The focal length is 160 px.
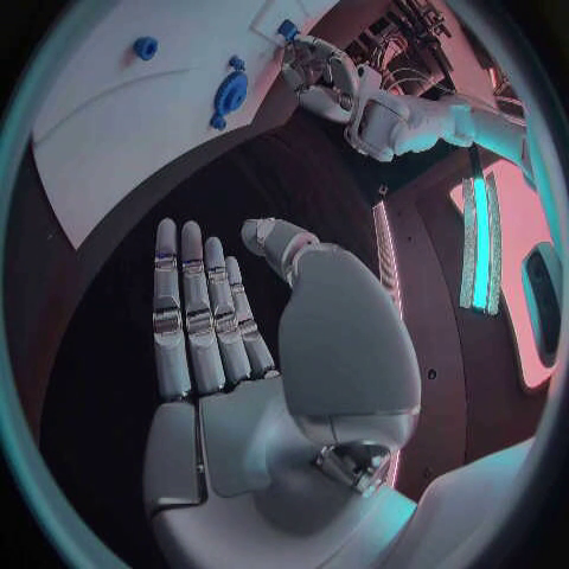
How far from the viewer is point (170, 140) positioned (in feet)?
0.453

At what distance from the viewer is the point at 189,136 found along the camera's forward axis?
167 millimetres

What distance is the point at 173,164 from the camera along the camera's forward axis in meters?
0.179

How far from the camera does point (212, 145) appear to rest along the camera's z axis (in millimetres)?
248

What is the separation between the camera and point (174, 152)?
0.162m

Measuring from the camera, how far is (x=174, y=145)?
152mm

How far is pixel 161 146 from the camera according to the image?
132 mm
